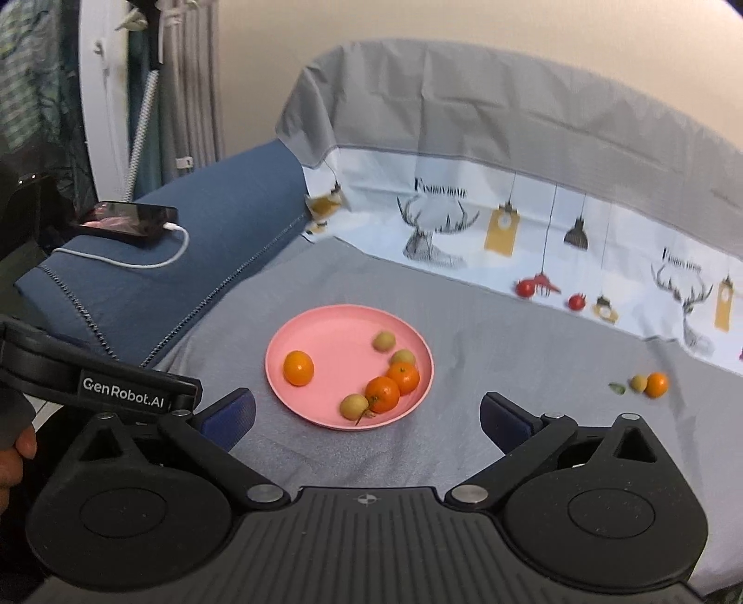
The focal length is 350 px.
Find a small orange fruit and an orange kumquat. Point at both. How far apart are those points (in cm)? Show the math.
Small orange fruit: pixel (656, 384), depth: about 38.1 cm
Orange kumquat: pixel (298, 368), depth: about 38.4 cm
Offset across the image: about 51.3 cm
Depth offset = 38.4 - 38.1 = 0.3 cm
Straight-line distance = sqrt(offset across the image^2 + depth offset^2) = sqrt(51.3^2 + 0.3^2) = 51.3 cm
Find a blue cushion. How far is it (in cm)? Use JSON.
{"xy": [223, 232], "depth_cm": 46.7}
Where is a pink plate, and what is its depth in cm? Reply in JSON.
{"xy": [325, 330], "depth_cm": 46.8}
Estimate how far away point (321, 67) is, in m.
0.64
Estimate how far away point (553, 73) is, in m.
0.53
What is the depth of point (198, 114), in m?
0.85
